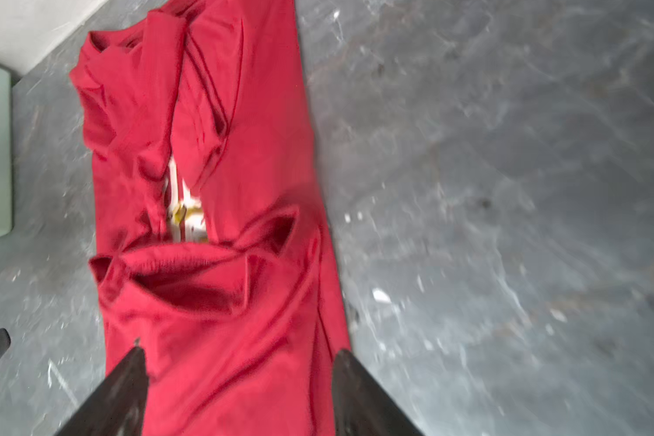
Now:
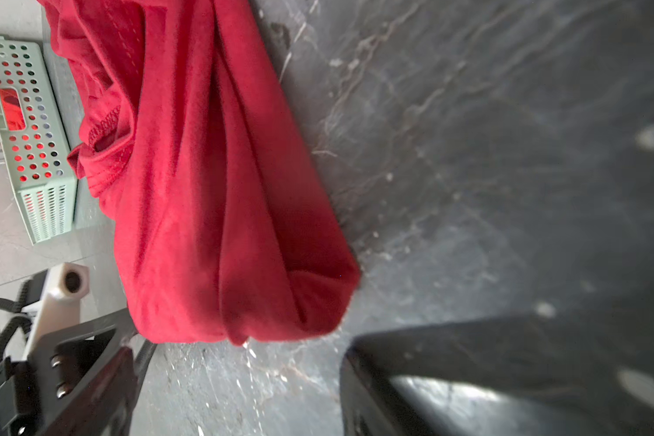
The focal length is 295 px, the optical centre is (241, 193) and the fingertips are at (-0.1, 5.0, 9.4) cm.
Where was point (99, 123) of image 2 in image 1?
[159, 259]
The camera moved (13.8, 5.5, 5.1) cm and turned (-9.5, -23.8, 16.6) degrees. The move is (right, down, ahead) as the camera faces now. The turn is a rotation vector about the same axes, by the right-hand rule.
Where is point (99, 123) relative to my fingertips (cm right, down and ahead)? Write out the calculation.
Same point in image 1: (159, 259)
Lens distortion: small
With the camera's turn undone = (159, 259) rotated by (9.5, 23.8, -16.6) degrees = (297, 211)
Parallax in x = 297 - 99 = 198 px
Pixels from centre = 297 - 241 = 56 px
Depth = (focal length * move right - pixels from centre * move ahead) / parallax = (295 * 13.8 - 56 * 5.1) / 198 = (4071 - 285.6) / 198 = 3785.4 / 198 = 19.1 cm
Right of the camera ≈ -9.1 cm
Down from the camera ≈ -4.2 cm
Offset = (right, down, depth) - fingertips = (-9.1, -4.2, 19.1) - (-0.1, 5.0, 9.4) = (-9.0, -9.2, 9.7) cm
Between the fingers? no
